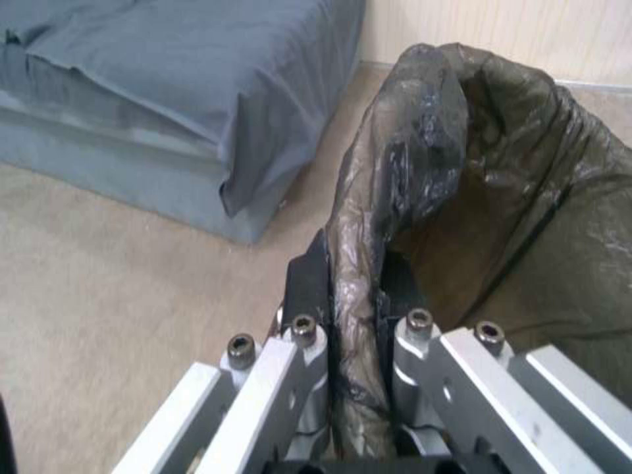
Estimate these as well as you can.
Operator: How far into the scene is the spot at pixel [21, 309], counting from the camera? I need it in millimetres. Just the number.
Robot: 623
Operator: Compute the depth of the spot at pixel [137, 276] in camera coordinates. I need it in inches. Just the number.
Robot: 25.8
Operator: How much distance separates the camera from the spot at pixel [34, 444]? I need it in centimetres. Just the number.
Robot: 47.1
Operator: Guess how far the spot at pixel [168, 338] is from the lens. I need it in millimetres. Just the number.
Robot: 568
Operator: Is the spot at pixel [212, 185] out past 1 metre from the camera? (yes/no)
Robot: No.
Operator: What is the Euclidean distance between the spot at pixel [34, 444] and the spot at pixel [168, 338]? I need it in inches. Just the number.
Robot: 8.0
